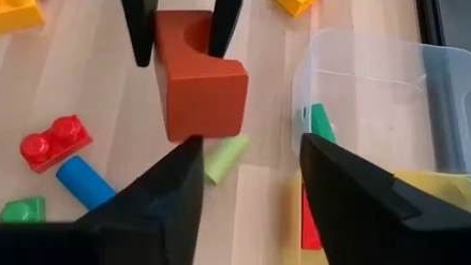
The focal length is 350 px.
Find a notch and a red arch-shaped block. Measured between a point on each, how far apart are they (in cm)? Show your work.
Notch: at (166, 33), depth ≈ 14.8 cm
Red arch-shaped block: at (199, 87), depth ≈ 12.4 cm
Offset across the image ≈ 2.8 cm
Depth offset = 14.8 - 12.4 = 2.4 cm
Distance = √(offset across the image² + depth offset²) = √(2.8² + 2.4²) = 3.7 cm
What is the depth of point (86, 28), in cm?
42.6
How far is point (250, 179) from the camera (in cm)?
38.5
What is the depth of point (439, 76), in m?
0.432
